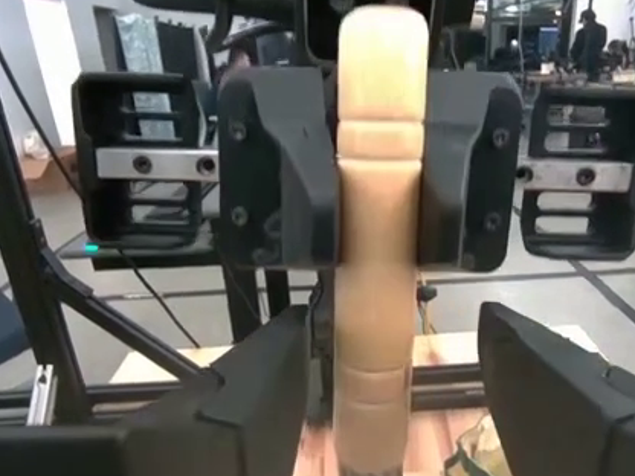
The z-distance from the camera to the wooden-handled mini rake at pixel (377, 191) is 3.6 in.
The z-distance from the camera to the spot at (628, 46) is 194.5 in.
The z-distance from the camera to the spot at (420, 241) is 3.6 in.
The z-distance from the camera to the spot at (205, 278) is 122.9 in.
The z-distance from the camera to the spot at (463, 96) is 5.2 in.
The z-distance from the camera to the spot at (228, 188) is 5.7 in.
